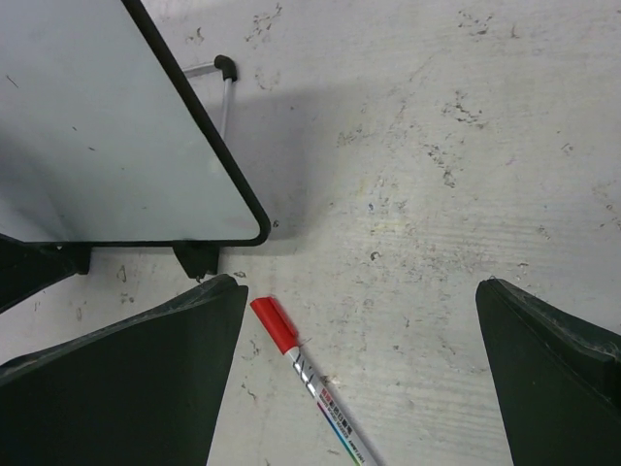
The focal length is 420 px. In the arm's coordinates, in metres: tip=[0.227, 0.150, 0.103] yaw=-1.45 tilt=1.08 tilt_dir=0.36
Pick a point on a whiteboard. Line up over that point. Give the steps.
Whiteboard: pixel (97, 164)
Going straight down, the gripper lands at: (434, 289)
Error right in the picture ≈ -0.185 m
Error up in the picture ≈ 0.074 m
Picture right, in the arm's axes = (cos(yaw), sin(yaw)) = (cos(-1.45), sin(-1.45)) = (0.121, -0.993)
Picture up, in the arm's axes = (-sin(yaw), cos(yaw)) = (0.993, 0.121)
Move = error right · picture right + error up · picture up = -0.185 · (0.121, -0.993) + 0.074 · (0.993, 0.121) = (0.051, 0.193) m
Goal = tip + move = (0.227, 0.150) + (0.051, 0.193) = (0.278, 0.343) m
Length of the move = √(0.051² + 0.193²) = 0.200 m
Lined up already (within 0.02 m)? 0.200 ≥ 0.02, so no
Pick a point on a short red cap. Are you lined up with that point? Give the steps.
Short red cap: pixel (266, 308)
Going straight down, the gripper lands at: (434, 289)
Error right in the picture ≈ -0.110 m
Error up in the picture ≈ -0.012 m
Picture right, in the arm's axes = (cos(yaw), sin(yaw)) = (cos(-1.45), sin(-1.45)) = (0.121, -0.993)
Picture up, in the arm's axes = (-sin(yaw), cos(yaw)) = (0.993, 0.121)
Move = error right · picture right + error up · picture up = -0.110 · (0.121, -0.993) + (-0.012) · (0.993, 0.121) = (-0.025, 0.108) m
Goal = tip + move = (0.227, 0.150) + (-0.025, 0.108) = (0.202, 0.258) m
Length of the move = √((-0.025)² + 0.108²) = 0.111 m
Lined up (within 0.02 m)? 0.111 ≥ 0.02, so no
